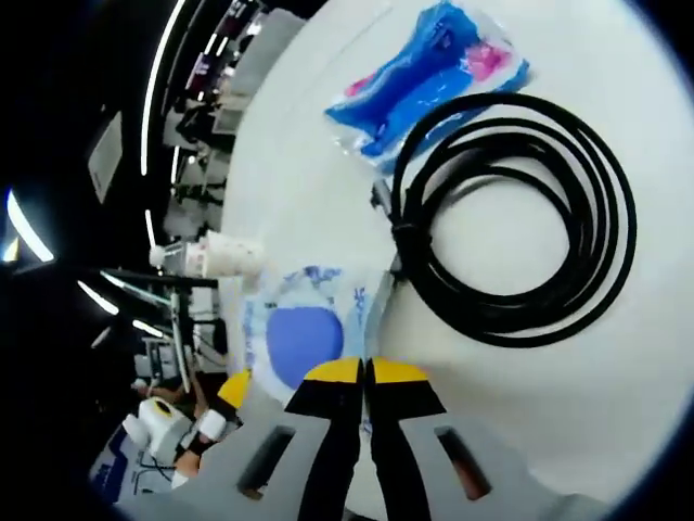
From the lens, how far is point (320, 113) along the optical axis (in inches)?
9.21

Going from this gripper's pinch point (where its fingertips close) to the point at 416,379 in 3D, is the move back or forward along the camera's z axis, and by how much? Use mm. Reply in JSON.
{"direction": "back", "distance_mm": 45}

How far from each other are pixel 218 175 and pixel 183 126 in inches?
58.89

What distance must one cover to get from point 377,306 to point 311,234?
0.11 meters

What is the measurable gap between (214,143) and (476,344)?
3.31 metres

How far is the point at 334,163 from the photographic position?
0.20 metres

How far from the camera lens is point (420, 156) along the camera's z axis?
5.08 inches

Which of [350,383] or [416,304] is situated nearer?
[350,383]

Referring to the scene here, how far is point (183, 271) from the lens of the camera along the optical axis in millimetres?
280

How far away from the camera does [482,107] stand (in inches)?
3.80

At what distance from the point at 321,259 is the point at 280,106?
0.37 m

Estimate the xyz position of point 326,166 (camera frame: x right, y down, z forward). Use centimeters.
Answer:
(-3.1, -8.2, 20.5)

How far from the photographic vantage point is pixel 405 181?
0.446 feet

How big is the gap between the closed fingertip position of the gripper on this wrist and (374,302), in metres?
0.03

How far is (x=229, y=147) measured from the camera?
2.46 metres

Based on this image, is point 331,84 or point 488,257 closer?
point 488,257

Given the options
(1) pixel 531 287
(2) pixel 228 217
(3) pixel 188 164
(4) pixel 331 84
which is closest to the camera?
(1) pixel 531 287

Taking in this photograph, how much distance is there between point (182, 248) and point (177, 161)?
4402 mm

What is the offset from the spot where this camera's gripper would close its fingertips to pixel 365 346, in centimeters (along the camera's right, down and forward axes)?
(-0.8, 0.0, 0.1)

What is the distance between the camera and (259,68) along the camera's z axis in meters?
0.68

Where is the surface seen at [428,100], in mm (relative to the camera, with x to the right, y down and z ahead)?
(43, -96, 116)

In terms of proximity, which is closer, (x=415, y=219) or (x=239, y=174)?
(x=415, y=219)

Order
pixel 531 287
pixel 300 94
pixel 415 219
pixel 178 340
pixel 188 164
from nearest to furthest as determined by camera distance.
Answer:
pixel 531 287 < pixel 415 219 < pixel 300 94 < pixel 178 340 < pixel 188 164

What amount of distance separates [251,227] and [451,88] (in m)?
0.37

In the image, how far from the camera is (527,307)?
0.07m

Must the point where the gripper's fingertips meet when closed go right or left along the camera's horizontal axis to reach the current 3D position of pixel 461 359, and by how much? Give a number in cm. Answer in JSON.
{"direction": "right", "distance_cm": 3.9}

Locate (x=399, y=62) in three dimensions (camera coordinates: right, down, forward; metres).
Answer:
(0.026, -0.122, 0.108)
